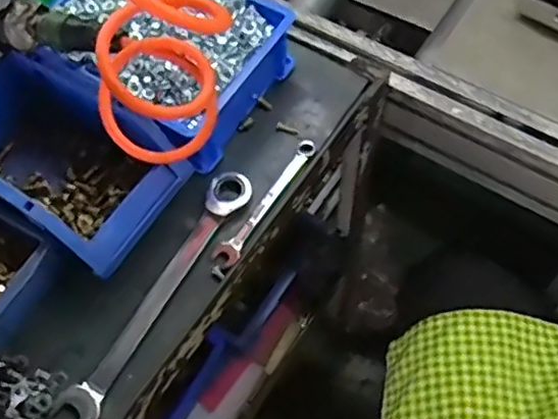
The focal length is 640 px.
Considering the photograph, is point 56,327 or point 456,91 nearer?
point 56,327

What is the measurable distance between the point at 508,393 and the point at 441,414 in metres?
0.06

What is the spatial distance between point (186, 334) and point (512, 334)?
0.988ft

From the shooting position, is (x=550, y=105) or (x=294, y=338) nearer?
(x=550, y=105)

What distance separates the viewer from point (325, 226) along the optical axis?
2.896 ft

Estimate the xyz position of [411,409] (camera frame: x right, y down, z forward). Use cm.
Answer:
(11.5, 17.4, 56.0)

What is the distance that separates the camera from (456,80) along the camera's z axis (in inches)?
22.93

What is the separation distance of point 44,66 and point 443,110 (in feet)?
1.12

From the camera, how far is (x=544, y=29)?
23.65 inches

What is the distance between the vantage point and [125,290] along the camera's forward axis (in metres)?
0.50

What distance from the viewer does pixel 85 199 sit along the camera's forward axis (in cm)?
52.1

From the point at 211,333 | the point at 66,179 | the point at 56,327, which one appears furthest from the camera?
the point at 211,333

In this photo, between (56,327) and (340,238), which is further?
(340,238)

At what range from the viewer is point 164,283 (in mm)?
496

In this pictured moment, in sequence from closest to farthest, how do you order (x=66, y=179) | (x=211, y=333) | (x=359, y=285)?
(x=66, y=179)
(x=211, y=333)
(x=359, y=285)

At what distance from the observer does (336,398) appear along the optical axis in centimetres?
124.7

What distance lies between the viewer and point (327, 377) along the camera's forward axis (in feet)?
4.12

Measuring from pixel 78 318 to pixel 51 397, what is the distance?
0.200ft

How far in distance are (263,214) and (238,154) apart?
0.203 feet

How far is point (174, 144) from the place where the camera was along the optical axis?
1.615 ft

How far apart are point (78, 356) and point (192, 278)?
10.1cm

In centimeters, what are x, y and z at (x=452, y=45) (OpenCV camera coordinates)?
(16.1, -15.3, 60.1)

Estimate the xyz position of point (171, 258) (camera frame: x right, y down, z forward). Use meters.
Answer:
(-0.085, 0.039, 0.507)
